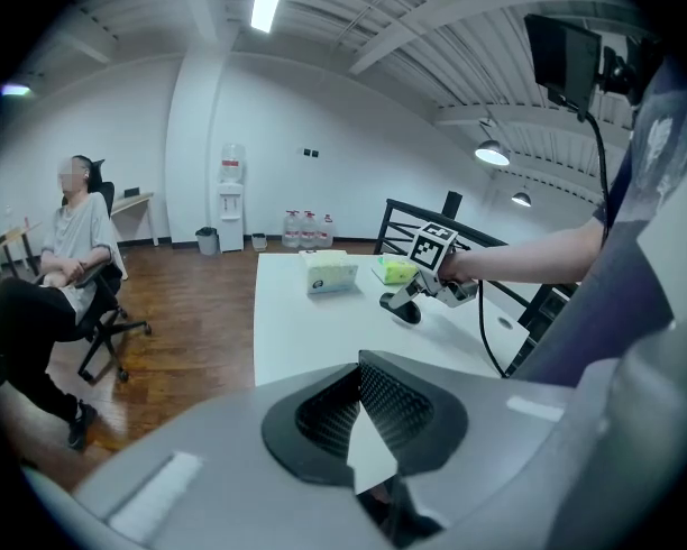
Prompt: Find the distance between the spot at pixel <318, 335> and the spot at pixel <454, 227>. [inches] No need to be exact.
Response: 44 in

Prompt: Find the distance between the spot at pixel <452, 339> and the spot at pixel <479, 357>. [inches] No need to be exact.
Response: 3 in

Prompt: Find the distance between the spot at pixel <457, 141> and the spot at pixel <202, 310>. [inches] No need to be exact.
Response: 198 in

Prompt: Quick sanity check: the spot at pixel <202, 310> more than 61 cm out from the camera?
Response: yes

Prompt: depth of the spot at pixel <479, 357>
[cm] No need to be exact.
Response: 31 cm

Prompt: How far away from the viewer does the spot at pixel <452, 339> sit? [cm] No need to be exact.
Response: 36 cm

